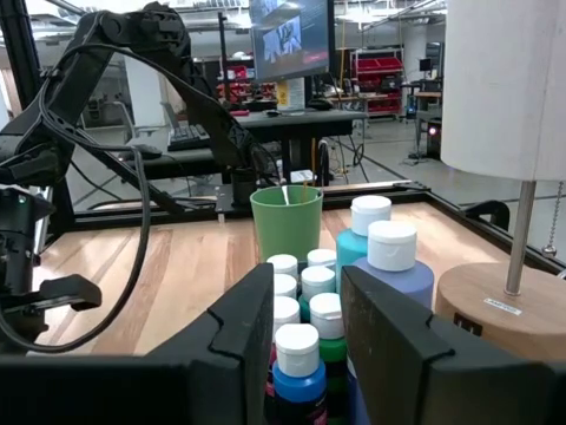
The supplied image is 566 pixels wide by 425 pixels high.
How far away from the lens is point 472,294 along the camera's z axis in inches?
15.51

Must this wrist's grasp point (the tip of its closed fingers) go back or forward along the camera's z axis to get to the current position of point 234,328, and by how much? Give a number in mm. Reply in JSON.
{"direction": "back", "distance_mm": 42}

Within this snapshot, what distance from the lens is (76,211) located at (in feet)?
2.539

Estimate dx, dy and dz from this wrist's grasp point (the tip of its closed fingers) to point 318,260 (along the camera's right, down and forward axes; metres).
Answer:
(0.023, 0.022, 0.220)

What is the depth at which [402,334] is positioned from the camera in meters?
0.067

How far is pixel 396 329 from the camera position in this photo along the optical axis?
69 millimetres

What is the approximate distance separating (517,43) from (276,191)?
0.973ft

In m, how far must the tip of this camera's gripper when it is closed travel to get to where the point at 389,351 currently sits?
0.039

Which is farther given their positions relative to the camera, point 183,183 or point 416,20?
point 416,20

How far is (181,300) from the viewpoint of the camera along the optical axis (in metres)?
0.470

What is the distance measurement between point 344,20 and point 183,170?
4.617 meters

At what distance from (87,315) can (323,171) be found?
147.9 centimetres

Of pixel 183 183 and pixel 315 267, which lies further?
pixel 183 183

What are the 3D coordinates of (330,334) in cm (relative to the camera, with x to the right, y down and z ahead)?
(3.2, 8.3, 25.8)

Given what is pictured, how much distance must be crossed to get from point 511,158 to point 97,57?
44.2 centimetres

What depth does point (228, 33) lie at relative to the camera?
4.666 meters

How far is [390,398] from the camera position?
0.239ft

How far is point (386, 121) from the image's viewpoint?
5468 millimetres

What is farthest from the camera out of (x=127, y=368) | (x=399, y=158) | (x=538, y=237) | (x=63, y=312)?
(x=399, y=158)

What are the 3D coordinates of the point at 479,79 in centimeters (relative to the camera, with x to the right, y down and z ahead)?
(15.5, -10.5, 30.4)

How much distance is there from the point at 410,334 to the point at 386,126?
18.247ft

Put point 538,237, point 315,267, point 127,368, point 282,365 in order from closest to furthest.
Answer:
point 127,368, point 282,365, point 315,267, point 538,237

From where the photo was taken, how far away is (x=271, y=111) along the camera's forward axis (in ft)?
4.805

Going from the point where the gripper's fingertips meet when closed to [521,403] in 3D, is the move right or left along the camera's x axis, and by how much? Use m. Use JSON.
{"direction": "right", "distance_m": 0.017}

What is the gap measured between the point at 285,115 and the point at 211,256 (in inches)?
34.03

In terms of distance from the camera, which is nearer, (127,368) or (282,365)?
(127,368)

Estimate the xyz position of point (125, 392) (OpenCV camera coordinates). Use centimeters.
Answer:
(-1.5, 1.7, 3.5)
